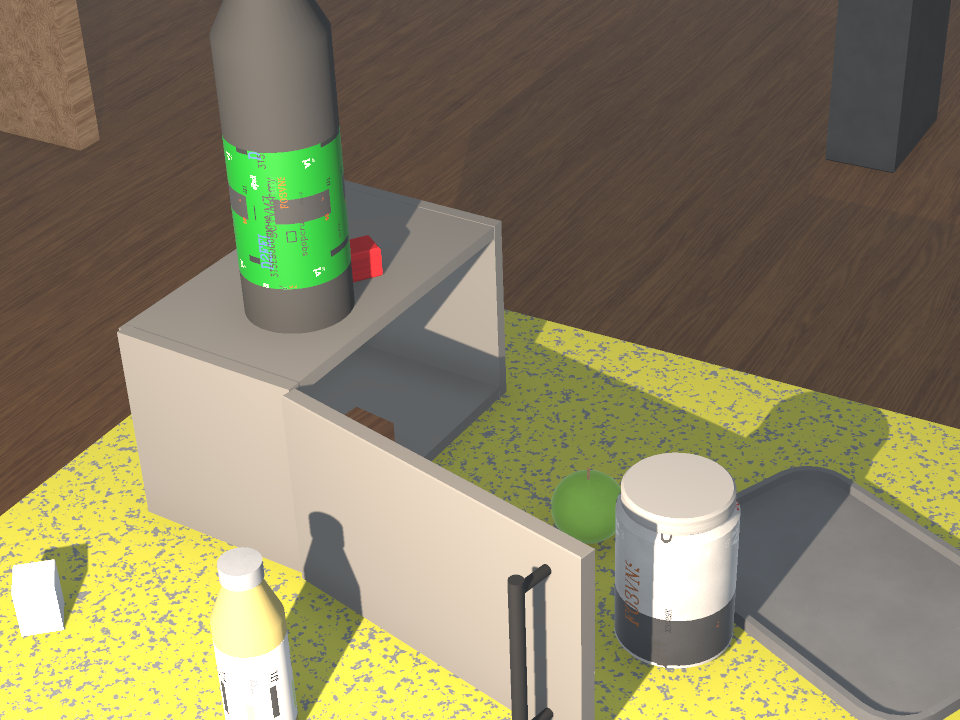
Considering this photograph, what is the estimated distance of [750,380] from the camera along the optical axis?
61.04 inches

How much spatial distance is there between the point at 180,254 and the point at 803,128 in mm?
1456

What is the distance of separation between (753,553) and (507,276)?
203.6 cm

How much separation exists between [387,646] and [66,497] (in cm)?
34.5

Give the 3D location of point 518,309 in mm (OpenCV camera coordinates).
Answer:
(74, -97, 3231)

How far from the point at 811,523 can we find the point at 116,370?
6.469 feet

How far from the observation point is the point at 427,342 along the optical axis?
1.557 metres

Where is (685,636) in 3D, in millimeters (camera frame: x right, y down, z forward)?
(148, 199, 1208)

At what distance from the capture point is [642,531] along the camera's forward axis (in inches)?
46.20

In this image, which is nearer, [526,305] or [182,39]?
[526,305]

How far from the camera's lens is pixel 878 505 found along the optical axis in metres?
1.371

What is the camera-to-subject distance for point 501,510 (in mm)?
1111

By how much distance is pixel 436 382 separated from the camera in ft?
5.067

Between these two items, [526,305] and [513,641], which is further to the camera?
[526,305]

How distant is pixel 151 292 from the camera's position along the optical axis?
333.4cm

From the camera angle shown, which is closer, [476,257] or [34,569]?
[34,569]

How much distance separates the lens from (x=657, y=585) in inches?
46.71
